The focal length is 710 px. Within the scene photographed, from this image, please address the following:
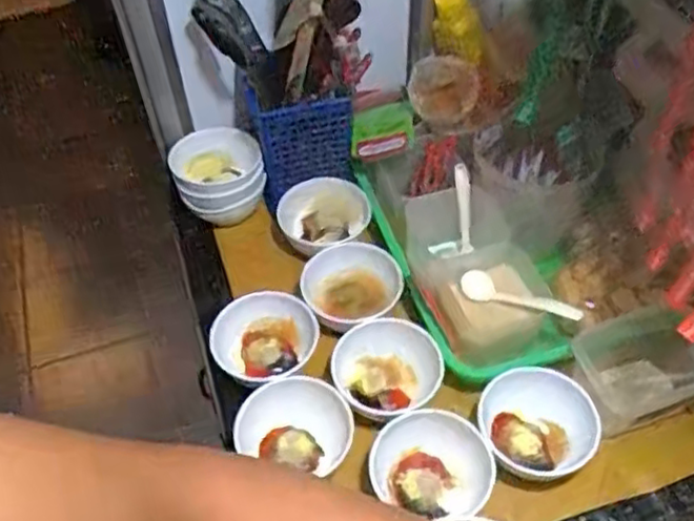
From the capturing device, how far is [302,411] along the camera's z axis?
23.44 inches

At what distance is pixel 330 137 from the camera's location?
71.7cm

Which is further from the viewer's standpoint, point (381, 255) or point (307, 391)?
point (381, 255)

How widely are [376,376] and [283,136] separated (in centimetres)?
26.0

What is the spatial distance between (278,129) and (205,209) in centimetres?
11.6

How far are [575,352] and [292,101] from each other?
0.355 m

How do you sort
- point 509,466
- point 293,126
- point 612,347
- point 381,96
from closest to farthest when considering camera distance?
point 509,466 → point 612,347 → point 293,126 → point 381,96

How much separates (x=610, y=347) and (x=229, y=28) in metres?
0.461

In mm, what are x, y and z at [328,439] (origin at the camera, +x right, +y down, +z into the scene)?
(-16, 152, 599)

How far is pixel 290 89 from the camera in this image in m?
0.718

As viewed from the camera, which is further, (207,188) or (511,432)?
(207,188)

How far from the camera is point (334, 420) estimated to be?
1.961 ft

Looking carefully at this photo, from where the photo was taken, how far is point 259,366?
25.94 inches

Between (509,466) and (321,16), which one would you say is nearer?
(509,466)

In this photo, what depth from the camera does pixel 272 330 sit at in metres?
0.657

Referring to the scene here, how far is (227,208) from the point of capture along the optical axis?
74.5 centimetres

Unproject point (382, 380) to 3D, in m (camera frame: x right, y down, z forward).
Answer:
(0.031, 0.107, 0.628)

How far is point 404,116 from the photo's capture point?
73.6 centimetres

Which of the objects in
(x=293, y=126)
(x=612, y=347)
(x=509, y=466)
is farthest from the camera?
(x=293, y=126)

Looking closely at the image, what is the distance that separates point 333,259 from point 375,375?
12.0 centimetres

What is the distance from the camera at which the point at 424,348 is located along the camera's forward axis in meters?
0.641

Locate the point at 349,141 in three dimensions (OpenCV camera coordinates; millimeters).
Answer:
(3, -123, 727)

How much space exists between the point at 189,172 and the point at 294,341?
23.5 centimetres
